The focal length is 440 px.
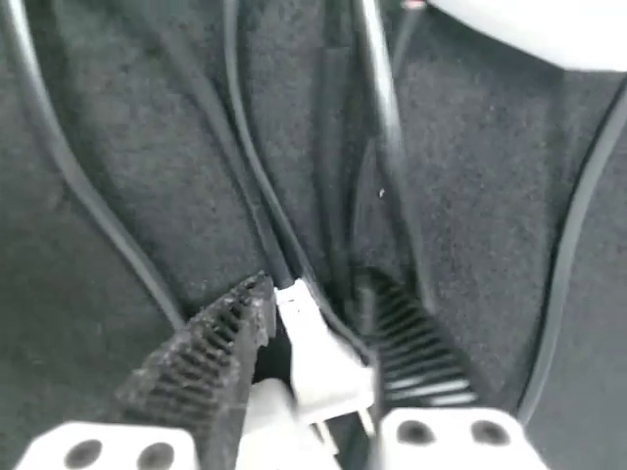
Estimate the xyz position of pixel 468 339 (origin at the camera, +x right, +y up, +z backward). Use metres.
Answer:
(0.047, -0.034, -0.143)

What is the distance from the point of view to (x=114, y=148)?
97 mm

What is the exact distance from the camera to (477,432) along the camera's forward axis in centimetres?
7.6

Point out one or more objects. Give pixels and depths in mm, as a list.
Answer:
- white two-prong plug [318, 357]: 125 mm

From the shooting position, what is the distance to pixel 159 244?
10.8 cm

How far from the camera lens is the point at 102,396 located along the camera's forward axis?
122 mm

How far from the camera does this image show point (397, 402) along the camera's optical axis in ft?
0.275

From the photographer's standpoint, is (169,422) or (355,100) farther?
(355,100)

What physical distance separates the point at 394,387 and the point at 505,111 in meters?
0.075

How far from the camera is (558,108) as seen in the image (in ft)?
0.382

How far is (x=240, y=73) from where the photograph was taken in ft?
0.319

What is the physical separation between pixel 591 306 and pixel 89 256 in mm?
152

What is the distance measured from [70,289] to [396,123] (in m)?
0.090

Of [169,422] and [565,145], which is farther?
[565,145]

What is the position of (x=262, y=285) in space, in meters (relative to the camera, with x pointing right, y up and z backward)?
(-0.016, -0.013, -0.116)

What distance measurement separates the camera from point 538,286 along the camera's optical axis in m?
0.140

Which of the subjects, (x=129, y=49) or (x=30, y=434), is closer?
(x=129, y=49)

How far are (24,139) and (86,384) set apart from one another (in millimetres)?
66
